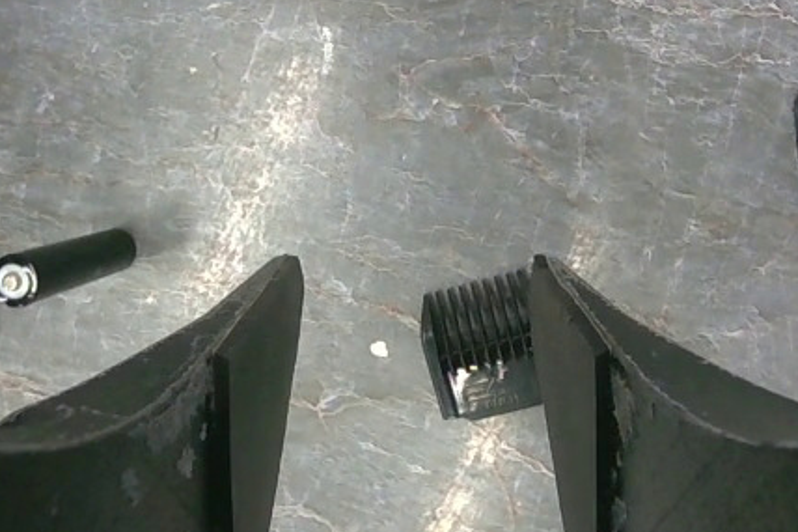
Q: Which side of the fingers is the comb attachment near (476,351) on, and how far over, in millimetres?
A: 22 millimetres right, roughly.
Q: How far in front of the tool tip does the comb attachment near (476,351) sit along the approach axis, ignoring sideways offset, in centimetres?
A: Something like 4.7 centimetres.
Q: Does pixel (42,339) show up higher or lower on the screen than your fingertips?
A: Pixel (42,339) is lower in the camera image.
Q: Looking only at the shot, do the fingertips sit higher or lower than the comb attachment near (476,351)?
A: The fingertips are higher in the shot.
